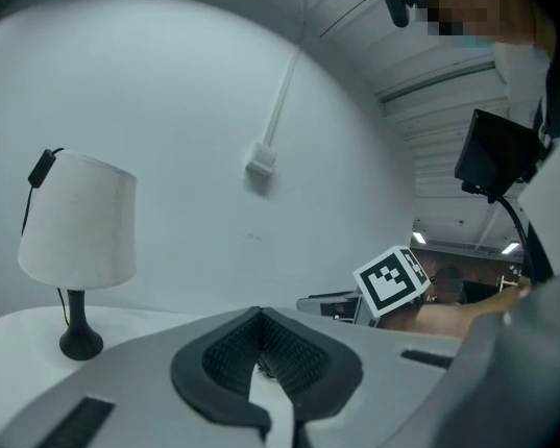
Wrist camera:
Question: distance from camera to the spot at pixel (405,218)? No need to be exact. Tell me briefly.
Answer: Looks like 1494 mm.

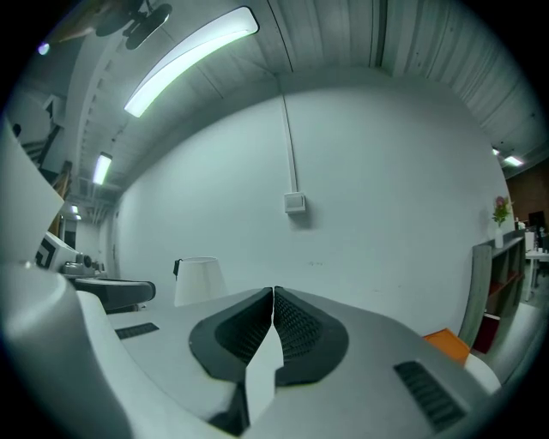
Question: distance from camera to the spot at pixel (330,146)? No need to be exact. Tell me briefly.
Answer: Looks like 575 mm.

